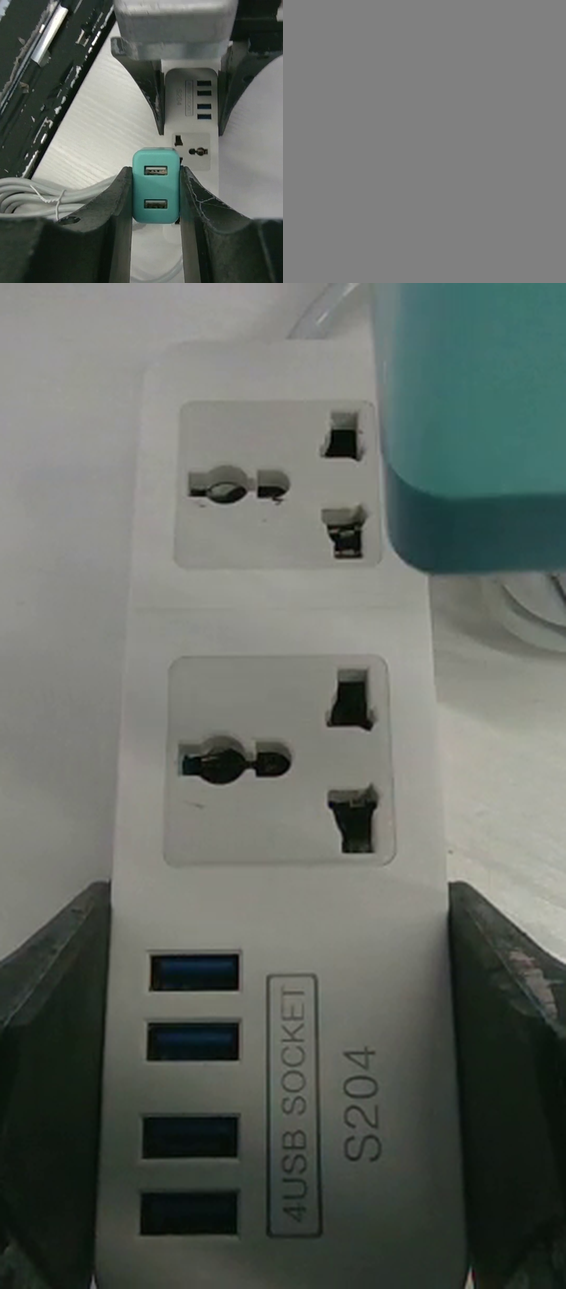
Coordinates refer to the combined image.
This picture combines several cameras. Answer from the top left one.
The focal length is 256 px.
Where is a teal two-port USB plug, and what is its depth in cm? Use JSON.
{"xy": [155, 185], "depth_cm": 13.2}
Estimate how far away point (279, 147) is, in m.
0.249
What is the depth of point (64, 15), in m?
0.282
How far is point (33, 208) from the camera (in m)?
0.264
